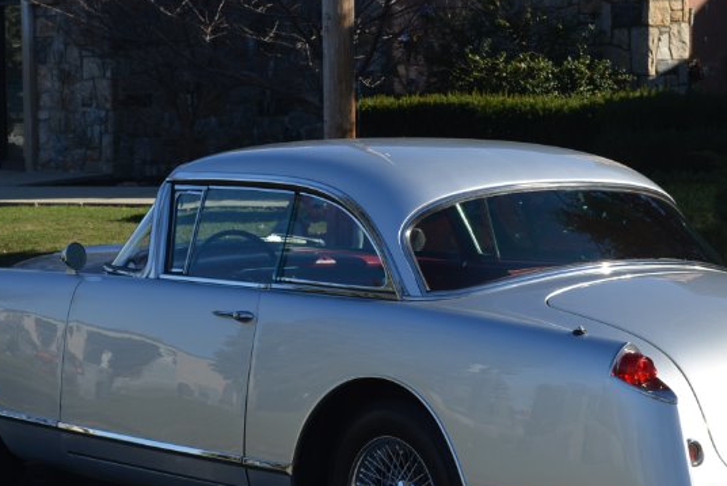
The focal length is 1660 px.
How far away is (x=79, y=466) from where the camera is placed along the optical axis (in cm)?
687

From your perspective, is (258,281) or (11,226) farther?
(11,226)

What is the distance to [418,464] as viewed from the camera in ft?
18.1

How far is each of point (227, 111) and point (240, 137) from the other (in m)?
0.51

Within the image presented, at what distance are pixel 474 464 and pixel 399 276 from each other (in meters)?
0.82

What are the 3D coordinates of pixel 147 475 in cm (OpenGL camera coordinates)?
(-84, -91, -651)

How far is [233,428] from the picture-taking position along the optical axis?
6102 millimetres

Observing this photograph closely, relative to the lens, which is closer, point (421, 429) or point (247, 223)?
point (421, 429)

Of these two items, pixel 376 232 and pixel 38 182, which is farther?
pixel 38 182

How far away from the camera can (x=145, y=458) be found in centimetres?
648

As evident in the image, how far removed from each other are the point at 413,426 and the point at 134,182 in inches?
772

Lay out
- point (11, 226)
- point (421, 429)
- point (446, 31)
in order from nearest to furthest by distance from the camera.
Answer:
point (421, 429) < point (11, 226) < point (446, 31)

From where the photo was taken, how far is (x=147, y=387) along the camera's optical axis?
644 centimetres

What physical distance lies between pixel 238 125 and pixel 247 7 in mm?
9792

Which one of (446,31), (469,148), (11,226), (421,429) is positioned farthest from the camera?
(446,31)

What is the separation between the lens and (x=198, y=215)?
6708 mm

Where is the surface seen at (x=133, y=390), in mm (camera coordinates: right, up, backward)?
(-893, -573, -6510)

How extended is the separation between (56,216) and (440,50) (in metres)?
6.08

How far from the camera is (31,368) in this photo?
7.02 metres

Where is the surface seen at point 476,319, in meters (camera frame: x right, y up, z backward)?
(0.37, -0.25, -5.41)

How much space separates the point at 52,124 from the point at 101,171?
61.4 inches

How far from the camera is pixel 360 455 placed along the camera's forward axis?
5.69 m

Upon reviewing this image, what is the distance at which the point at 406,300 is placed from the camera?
5.72 meters
